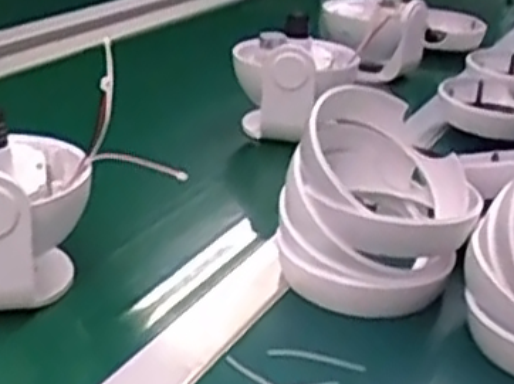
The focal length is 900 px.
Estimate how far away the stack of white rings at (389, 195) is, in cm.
57.0
